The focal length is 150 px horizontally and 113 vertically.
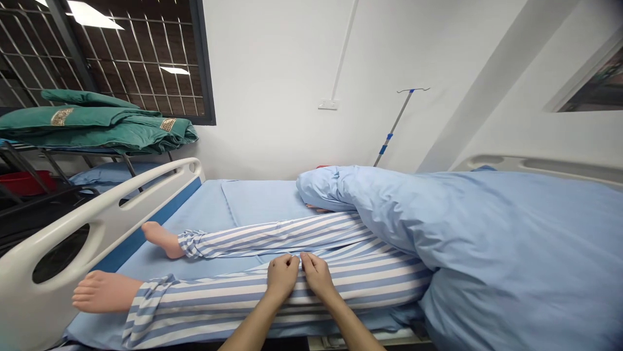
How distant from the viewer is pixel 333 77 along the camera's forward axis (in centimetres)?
124.0

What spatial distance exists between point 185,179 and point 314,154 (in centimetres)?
108.8

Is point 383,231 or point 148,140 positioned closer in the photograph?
point 383,231

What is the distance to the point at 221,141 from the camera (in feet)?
4.023

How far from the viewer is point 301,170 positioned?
4.916ft

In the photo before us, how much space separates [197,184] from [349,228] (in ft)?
2.910

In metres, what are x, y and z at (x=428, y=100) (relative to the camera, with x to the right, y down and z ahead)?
(0.793, -0.701, 1.315)

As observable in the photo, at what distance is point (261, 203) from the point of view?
0.793m

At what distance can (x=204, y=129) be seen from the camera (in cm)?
115.3

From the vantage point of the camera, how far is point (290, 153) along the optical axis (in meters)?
1.385

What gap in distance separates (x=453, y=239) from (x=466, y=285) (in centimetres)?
9.3

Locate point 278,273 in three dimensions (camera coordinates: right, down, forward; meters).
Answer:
(-0.074, 0.283, 0.324)

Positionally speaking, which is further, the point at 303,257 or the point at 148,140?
the point at 148,140

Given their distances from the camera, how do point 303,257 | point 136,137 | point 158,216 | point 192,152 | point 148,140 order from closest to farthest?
point 303,257, point 158,216, point 136,137, point 148,140, point 192,152

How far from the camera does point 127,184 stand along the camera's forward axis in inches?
14.01

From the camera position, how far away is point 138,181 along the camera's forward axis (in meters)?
0.389

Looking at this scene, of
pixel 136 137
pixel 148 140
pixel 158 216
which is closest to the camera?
pixel 158 216

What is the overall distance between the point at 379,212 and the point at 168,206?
0.822m

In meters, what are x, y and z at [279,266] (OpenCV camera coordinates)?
(-0.074, 0.270, 0.335)

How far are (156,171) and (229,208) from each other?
38.7 cm

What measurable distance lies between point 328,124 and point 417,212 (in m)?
1.204

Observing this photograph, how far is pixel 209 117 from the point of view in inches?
43.18

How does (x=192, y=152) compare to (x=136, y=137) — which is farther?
(x=192, y=152)
